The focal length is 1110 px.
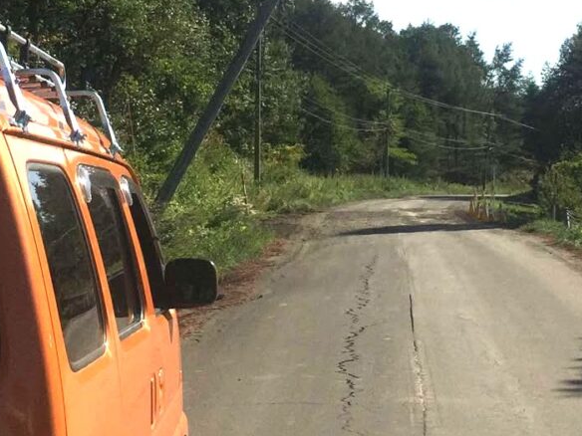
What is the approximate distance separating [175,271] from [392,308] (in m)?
11.9

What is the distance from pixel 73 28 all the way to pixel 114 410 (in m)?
21.9

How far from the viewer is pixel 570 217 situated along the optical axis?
129 ft

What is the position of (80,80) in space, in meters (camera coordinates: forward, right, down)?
(24.76, -4.76, -3.11)

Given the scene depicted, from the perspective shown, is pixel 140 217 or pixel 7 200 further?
pixel 140 217

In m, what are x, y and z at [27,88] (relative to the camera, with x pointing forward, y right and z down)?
(4.20, -1.01, -0.50)

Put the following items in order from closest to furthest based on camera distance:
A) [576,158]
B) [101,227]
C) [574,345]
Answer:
1. [101,227]
2. [574,345]
3. [576,158]

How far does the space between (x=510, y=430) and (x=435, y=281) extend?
12.2m

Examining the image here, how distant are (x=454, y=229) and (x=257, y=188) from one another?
9285 millimetres

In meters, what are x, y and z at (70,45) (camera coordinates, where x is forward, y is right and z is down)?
(24.14, -4.87, -3.81)

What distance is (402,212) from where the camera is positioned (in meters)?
55.2

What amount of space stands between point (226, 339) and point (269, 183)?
39428 millimetres

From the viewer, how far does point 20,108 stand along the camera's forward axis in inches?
113

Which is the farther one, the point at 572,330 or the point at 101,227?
the point at 572,330

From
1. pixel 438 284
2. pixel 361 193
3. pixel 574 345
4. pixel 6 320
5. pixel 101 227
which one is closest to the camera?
pixel 6 320

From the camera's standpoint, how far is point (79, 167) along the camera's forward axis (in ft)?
12.0

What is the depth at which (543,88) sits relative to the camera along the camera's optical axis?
69.3 metres

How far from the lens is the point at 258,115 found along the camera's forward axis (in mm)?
51578

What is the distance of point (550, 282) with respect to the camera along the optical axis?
69.7 feet

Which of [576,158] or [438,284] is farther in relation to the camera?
[576,158]

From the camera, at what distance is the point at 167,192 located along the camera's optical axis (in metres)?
21.5

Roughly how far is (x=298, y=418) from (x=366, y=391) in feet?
4.03

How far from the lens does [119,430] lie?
341 cm
